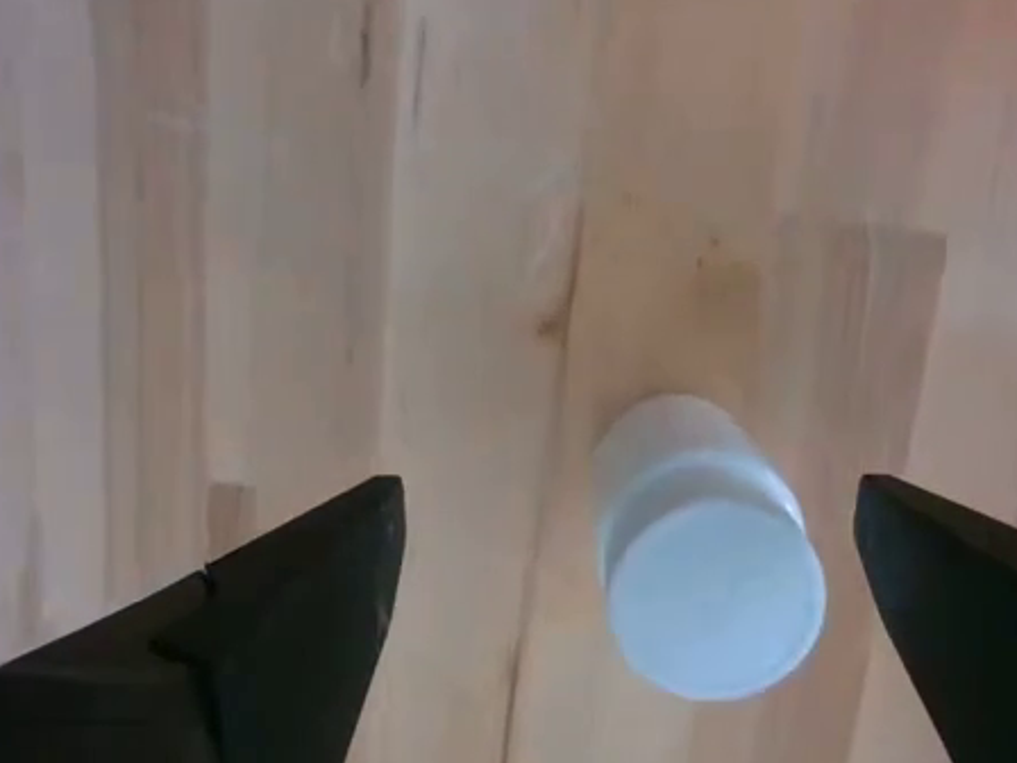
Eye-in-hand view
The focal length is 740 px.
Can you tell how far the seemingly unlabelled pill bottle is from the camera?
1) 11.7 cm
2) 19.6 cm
1
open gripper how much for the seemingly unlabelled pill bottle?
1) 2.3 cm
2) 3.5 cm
2
